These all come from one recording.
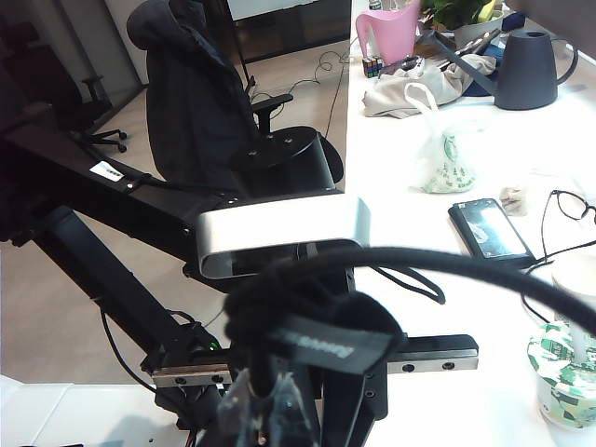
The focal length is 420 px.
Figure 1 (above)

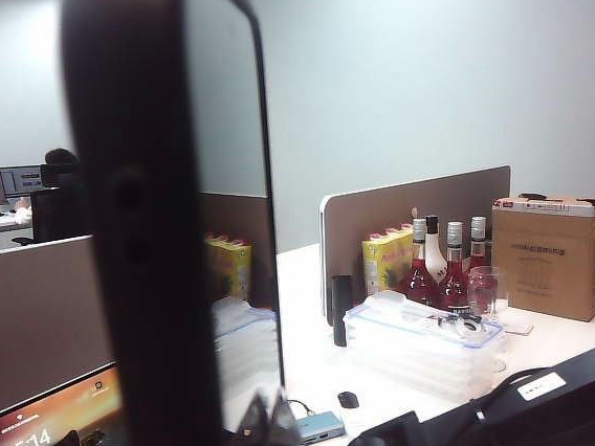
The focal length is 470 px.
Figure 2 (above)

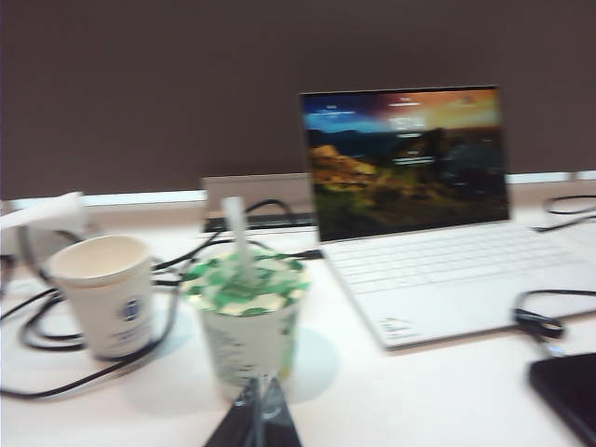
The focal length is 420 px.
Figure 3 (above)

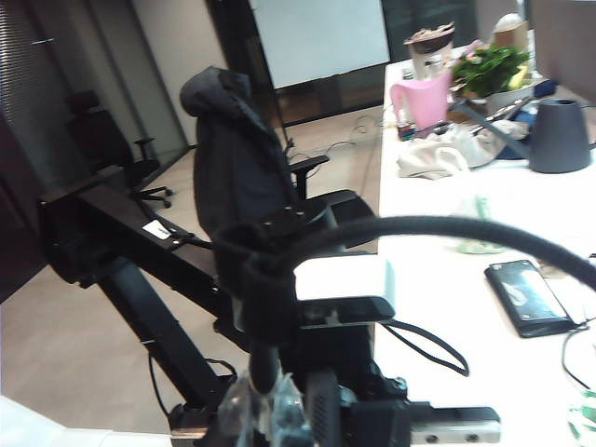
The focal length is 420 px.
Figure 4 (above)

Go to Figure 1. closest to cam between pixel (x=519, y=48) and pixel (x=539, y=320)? pixel (x=539, y=320)
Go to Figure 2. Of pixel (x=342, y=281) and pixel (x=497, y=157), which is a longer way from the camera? pixel (x=497, y=157)
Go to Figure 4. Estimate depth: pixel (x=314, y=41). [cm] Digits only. 381.5
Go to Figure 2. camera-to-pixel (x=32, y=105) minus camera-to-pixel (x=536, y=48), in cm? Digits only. 169.5
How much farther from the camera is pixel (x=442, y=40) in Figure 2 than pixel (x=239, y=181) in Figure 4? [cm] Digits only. 72.7
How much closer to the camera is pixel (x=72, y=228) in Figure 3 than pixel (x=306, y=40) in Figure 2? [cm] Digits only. 239.6
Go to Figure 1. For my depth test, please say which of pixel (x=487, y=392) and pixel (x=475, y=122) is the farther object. pixel (x=475, y=122)
